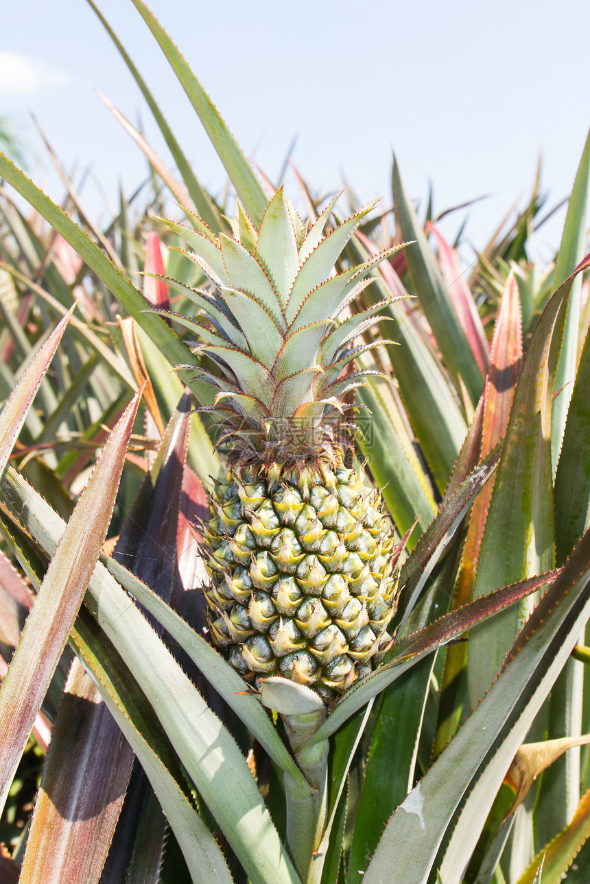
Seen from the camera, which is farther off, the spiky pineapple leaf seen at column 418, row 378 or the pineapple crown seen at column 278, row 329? the spiky pineapple leaf
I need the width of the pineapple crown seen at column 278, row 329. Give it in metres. 0.169 metres
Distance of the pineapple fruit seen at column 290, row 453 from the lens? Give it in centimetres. 37.0 centimetres
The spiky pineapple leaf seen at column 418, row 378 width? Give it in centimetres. 4.2 centimetres
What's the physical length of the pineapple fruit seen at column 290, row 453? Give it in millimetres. 300 millimetres
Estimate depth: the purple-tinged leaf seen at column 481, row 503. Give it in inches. 17.8 inches
